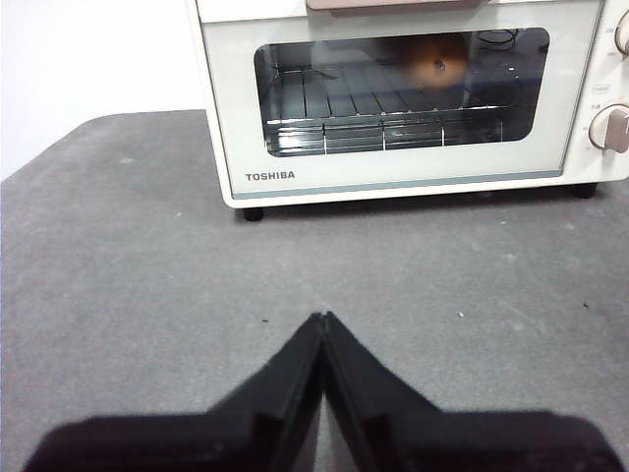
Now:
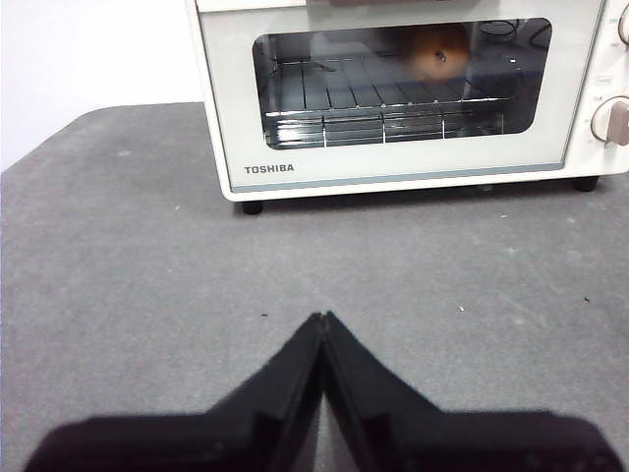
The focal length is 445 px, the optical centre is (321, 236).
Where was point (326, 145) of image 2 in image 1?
[327, 152]
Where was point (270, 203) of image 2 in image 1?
[271, 209]
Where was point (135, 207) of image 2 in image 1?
[136, 214]
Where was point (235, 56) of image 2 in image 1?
[236, 65]
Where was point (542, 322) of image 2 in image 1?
[541, 328]
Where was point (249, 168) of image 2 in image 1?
[250, 175]
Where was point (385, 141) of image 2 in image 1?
[385, 148]
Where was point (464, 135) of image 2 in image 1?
[463, 142]
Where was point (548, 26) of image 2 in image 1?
[547, 34]
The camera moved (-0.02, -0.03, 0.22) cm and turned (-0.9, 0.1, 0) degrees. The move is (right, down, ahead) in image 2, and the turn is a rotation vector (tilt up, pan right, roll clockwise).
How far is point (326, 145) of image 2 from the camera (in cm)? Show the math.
Match in image 1: (327, 152)
Lens distortion: small
Corrected for the turn = (327, 152) rotated by (0.9, -0.1, 0) degrees = (326, 145)
Disparity in x = 326 − 326 = 0 px, too small to triangulate
Depth by eye ≈ 37.2 cm
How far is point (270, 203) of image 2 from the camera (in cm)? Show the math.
Match in image 1: (271, 209)
Lens distortion: small
Corrected for the turn = (271, 209) rotated by (0.9, -0.1, 0) degrees = (270, 202)
Disparity in y = 202 − 203 = -1 px, too small to triangulate
Depth by eye ≈ 43.4 cm
